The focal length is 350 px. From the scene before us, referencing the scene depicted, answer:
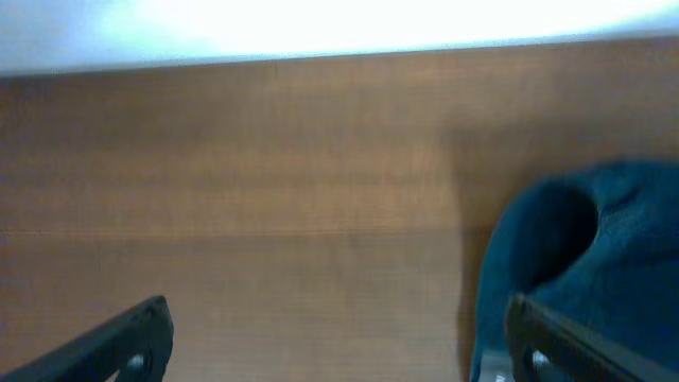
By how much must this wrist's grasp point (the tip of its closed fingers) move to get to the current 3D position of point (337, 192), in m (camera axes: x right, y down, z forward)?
(-0.001, -0.033, 0.174)

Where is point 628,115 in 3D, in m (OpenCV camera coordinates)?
(0.224, -0.060, 0.266)

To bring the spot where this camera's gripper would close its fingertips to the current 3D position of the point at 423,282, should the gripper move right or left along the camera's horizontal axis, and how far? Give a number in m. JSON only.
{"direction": "right", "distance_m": 0.063}

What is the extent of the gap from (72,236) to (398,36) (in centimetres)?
30.6

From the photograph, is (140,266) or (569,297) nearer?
(569,297)

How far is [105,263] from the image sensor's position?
0.886 feet

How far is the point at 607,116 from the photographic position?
267 millimetres

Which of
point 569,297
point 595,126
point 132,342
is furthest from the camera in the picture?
point 595,126

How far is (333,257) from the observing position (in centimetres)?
26.2

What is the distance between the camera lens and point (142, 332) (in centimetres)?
8.2

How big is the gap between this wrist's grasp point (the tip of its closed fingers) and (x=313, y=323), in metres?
0.174

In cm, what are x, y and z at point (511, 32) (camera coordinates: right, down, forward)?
(13.6, -12.7, 27.2)

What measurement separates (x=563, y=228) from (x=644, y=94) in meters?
0.129

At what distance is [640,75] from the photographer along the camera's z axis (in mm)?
270

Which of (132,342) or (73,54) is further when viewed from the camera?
(73,54)

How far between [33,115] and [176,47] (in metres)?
0.143

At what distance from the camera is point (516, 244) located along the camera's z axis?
0.818ft

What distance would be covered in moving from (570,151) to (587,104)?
0.041 meters

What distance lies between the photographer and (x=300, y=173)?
0.272 metres

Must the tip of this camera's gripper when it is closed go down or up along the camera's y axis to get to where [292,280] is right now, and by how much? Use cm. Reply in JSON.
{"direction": "down", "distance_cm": 3.4}

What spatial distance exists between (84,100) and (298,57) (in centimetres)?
18.7

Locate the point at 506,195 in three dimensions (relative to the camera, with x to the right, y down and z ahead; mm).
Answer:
(126, 3, 262)

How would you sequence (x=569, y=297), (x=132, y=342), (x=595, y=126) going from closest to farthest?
(x=132, y=342), (x=569, y=297), (x=595, y=126)

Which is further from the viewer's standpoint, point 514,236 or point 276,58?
point 276,58

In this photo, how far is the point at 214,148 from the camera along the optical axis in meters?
0.279

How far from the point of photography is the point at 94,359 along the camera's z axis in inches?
2.61
